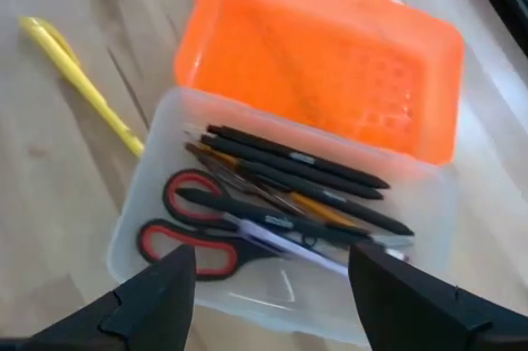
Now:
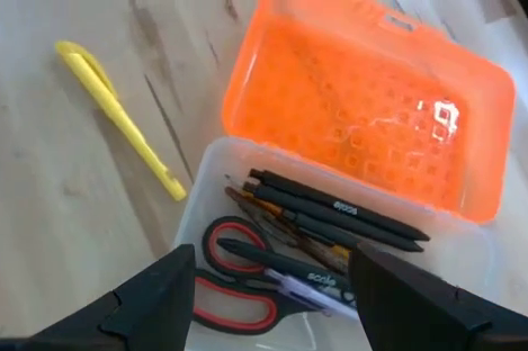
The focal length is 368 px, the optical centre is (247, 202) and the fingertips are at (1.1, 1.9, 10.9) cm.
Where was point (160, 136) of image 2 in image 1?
[121, 99]
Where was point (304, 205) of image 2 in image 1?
[261, 155]
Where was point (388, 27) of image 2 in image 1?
out of view
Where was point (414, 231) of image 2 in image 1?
[374, 179]
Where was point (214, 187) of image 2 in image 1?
[171, 139]
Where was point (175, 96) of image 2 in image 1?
[135, 63]
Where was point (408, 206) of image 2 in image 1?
[362, 151]
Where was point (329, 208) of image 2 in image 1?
[286, 159]
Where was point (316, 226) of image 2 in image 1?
[273, 174]
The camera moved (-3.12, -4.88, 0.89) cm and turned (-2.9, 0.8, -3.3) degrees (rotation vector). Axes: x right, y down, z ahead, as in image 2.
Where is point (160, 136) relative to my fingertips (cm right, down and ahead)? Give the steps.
In image 1: (121, 99)
Lens distortion: small
With the camera's turn undone = (121, 99) rotated by (2.9, -0.8, 3.3) degrees = (120, 71)
Disparity in y = 71 - 136 = -65 px
Pixels from centre = 71 - 202 = -131 px
Depth = (focal length × move down - pixels from centre × move ahead) / disparity = (368 × (-4.88) - (-131) × 0.89) / (-65) = (-1795.84 - (-116.59)) / (-65) = -1679.25 / (-65) = 25.8 cm
Right of the camera = (x - centre x) × depth / focal length = (160 - 247) × 25.8 / 368 = -6.1 cm
Down from the camera = (y - centre y) × depth / focal length = (136 - 202) × 25.8 / 368 = -4.6 cm
Offset = (right, down, depth) - fingertips = (-6.1, -4.6, 25.8) - (1.1, 1.9, 10.9) = (-7.2, -6.5, 14.9) cm
Between the fingers? no
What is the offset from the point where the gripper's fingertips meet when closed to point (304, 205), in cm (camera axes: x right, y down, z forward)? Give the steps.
In image 1: (261, 155)
Lens distortion: small
With the camera's turn undone = (261, 155) rotated by (2.9, -0.8, 3.3) degrees = (259, 137)
Disparity in y = 137 - 205 = -68 px
Pixels from centre = 137 - 202 = -65 px
Depth = (focal length × move down - pixels from centre × move ahead) / disparity = (368 × (-4.88) - (-65) × 0.89) / (-68) = (-1795.84 - (-57.85)) / (-68) = -1737.99 / (-68) = 25.6 cm
Right of the camera = (x - centre x) × depth / focal length = (304 - 247) × 25.6 / 368 = 4.0 cm
Down from the camera = (y - centre y) × depth / focal length = (205 - 202) × 25.6 / 368 = 0.2 cm
Offset = (right, down, depth) - fingertips = (4.0, 0.2, 25.6) - (1.1, 1.9, 10.9) = (2.9, -1.7, 14.7) cm
Between the fingers? no
